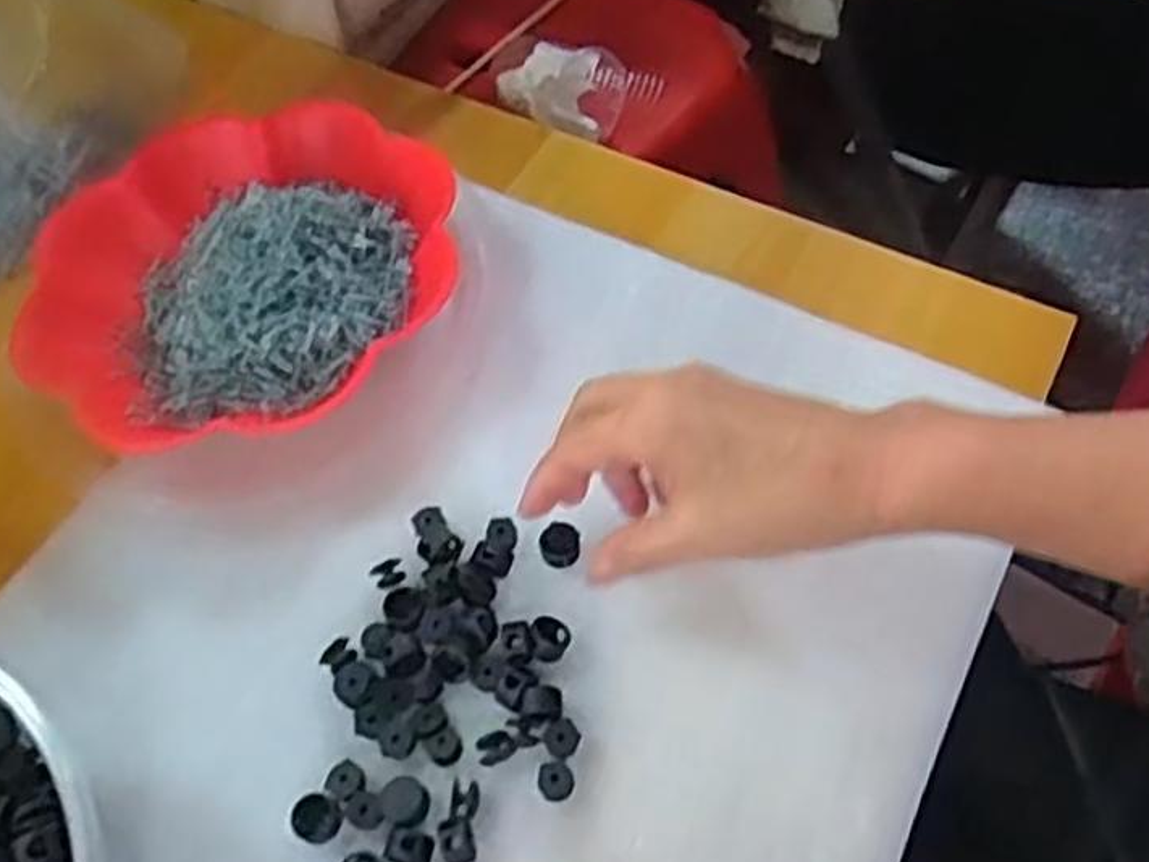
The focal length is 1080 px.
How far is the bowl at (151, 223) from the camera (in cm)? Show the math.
Edge pixels: (31, 278), (458, 278)
Real size: about 21.5 cm
Size in the image = 458 - 31 = 427 px
Depth = focal length * real size / size in the image = 1080 * 21.5 / 427 = 54.4 cm
